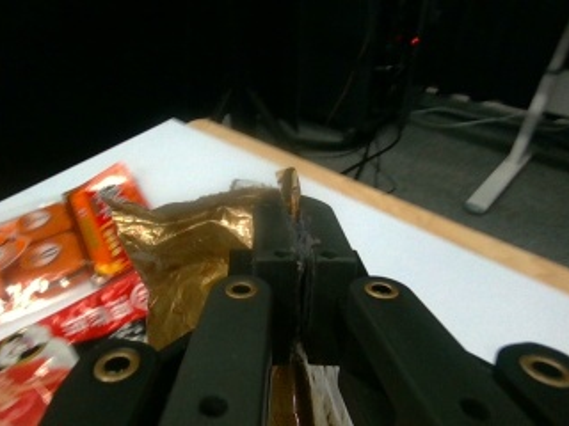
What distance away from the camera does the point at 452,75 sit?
2.04 metres

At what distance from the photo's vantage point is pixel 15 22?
0.94m

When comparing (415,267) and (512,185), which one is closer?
(415,267)

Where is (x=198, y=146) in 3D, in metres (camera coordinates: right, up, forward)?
(-0.133, 0.103, 0.585)

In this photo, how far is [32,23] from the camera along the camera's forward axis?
97.8cm

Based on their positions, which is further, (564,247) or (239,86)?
(239,86)

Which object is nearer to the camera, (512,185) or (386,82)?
(512,185)

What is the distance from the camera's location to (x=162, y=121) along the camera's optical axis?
1475 millimetres

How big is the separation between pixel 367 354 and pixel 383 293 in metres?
0.01

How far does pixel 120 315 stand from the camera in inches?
12.95

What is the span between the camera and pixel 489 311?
358 millimetres

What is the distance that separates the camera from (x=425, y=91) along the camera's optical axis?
7.094 ft

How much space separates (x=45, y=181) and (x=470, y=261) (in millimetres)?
545

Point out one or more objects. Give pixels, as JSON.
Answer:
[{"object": "crumpled gold foil", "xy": [185, 244]}]

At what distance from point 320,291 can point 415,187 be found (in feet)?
5.13

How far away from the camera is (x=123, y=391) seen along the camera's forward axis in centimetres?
5.0

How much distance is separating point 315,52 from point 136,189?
3.914ft

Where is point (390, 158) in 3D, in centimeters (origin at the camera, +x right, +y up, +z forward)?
(45.0, 23.4, 171.0)
